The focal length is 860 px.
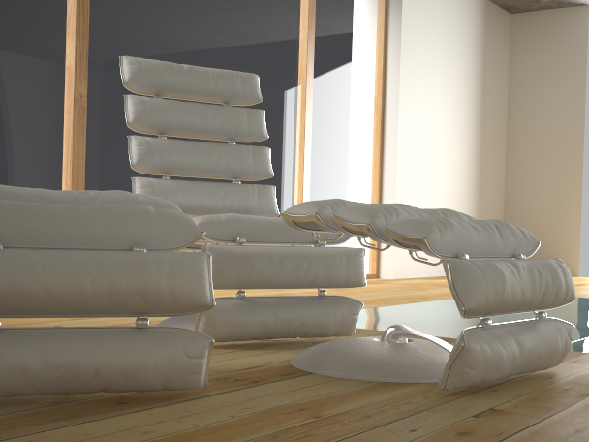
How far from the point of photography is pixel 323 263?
103 inches

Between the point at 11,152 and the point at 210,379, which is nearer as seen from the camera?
the point at 210,379

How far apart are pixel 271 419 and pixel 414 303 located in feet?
8.92

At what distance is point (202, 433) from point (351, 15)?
500 centimetres

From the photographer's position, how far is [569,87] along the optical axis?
7.74 m

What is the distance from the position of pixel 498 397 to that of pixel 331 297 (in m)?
0.94

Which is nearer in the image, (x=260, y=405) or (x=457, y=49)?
(x=260, y=405)

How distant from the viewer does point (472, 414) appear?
168 centimetres

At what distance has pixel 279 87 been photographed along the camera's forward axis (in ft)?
17.8

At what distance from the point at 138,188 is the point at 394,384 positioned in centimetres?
138

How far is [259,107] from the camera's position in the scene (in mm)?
5274

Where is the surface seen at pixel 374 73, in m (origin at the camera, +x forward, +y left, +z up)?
(6.37, -0.59, 1.09)

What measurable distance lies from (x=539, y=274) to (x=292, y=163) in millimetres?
3585

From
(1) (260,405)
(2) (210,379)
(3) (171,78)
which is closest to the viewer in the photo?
(1) (260,405)

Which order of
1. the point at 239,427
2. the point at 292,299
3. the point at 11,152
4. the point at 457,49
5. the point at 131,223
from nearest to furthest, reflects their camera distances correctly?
the point at 239,427, the point at 131,223, the point at 292,299, the point at 11,152, the point at 457,49

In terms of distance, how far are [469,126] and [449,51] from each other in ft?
2.35

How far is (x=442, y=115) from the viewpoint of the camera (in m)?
6.96

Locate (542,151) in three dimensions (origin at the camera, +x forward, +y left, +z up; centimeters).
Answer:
(788, -229, 64)

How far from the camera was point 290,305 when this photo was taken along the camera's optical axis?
2616 mm

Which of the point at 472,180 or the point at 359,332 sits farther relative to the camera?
the point at 472,180

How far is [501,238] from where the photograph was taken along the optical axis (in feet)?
7.07

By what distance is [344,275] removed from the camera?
2.66 meters

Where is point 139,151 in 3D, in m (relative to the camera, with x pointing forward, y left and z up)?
(3.05, 0.54, 0.24)
